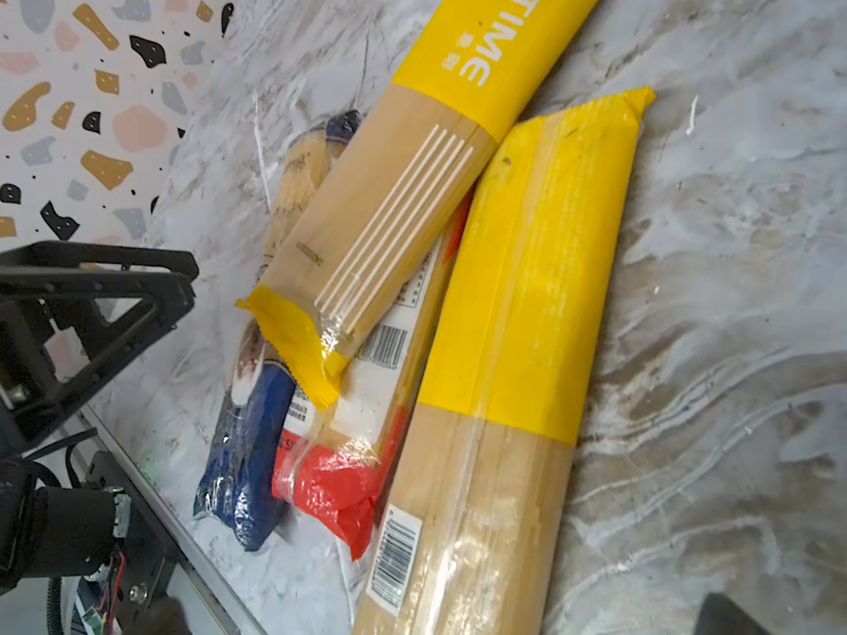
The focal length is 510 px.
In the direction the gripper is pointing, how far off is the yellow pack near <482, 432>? 11 cm.
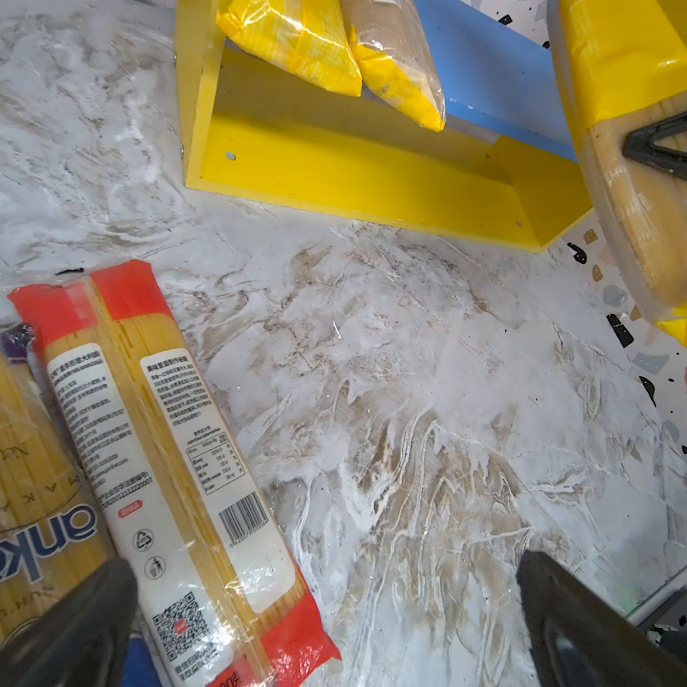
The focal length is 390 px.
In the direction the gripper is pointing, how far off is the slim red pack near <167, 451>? 13 cm.
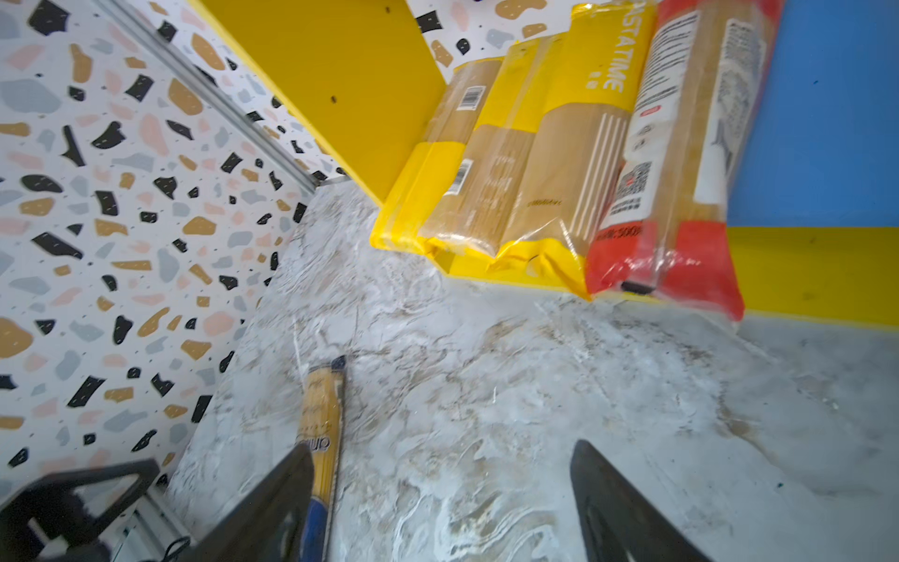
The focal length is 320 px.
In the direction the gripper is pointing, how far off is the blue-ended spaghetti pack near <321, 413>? 26 cm.
